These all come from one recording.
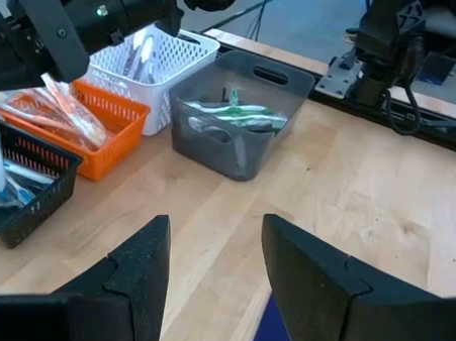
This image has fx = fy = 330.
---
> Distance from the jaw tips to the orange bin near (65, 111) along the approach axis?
29.9 centimeters
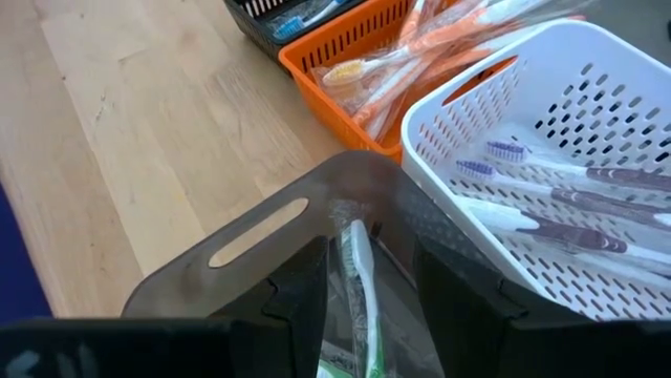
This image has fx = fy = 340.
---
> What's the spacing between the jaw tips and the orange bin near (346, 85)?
15.5 centimeters
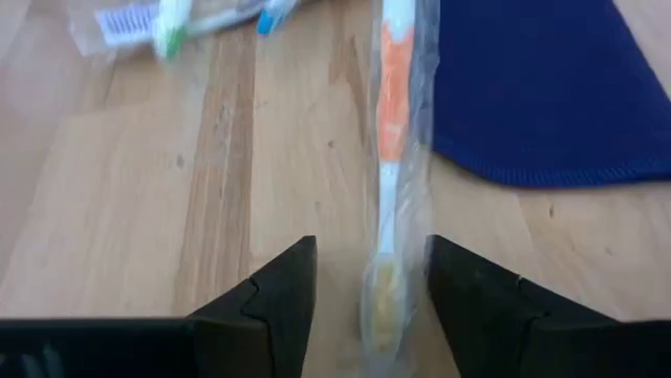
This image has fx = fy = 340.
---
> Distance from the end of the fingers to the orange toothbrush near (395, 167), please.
2.9 centimeters
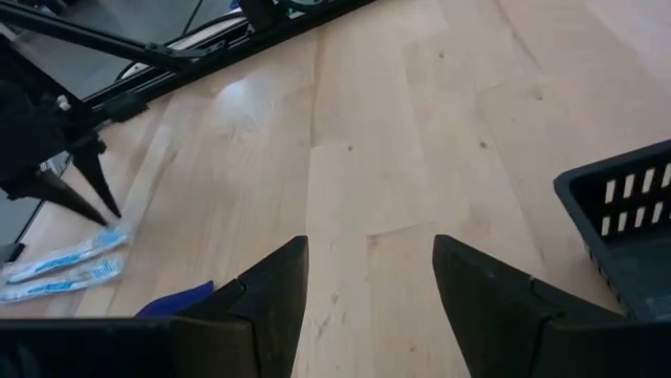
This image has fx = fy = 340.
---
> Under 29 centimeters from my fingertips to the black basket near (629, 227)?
yes
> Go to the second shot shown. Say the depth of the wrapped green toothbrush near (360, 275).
19.0 centimeters
